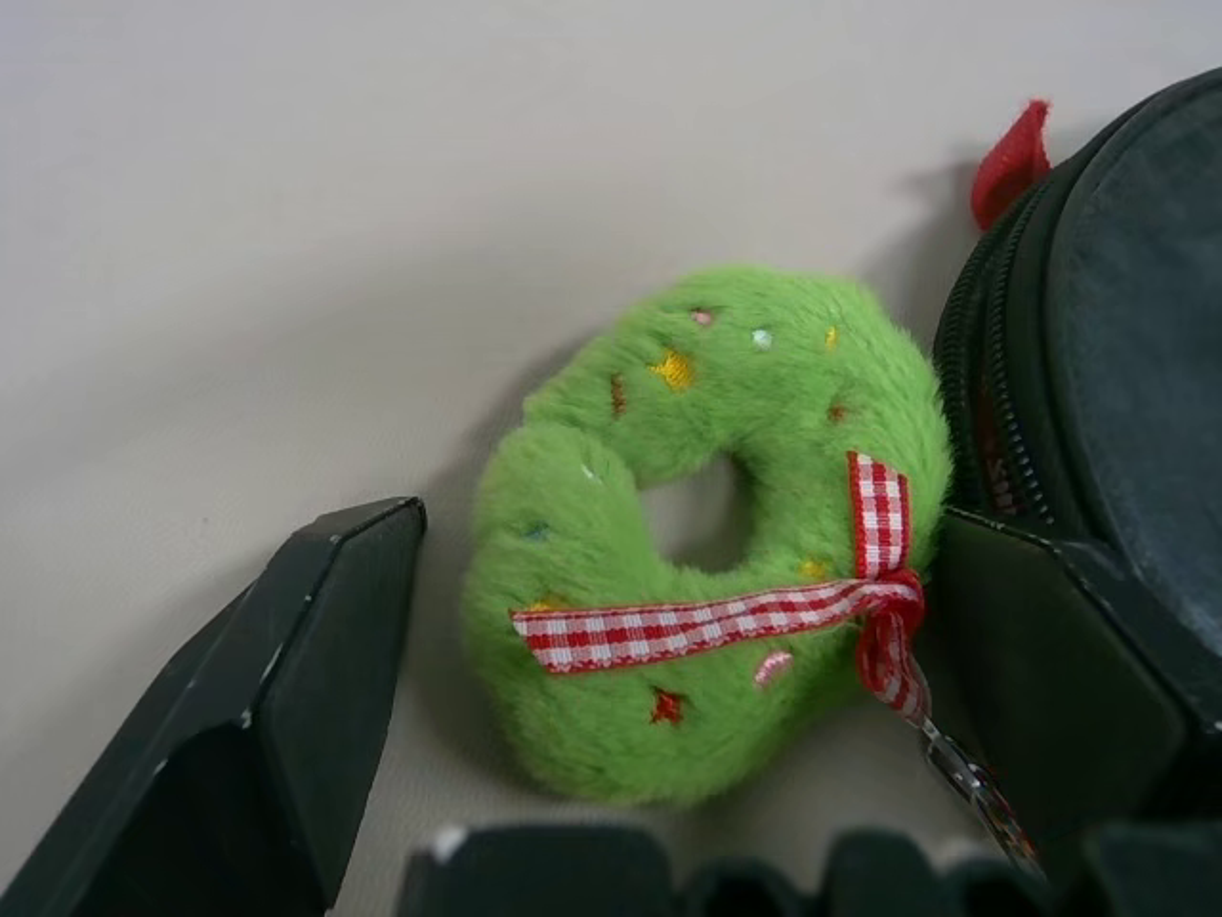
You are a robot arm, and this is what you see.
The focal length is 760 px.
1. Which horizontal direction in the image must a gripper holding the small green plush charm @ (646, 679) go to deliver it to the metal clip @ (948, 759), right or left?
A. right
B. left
A. right
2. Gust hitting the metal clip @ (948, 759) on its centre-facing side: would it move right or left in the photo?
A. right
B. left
A. right
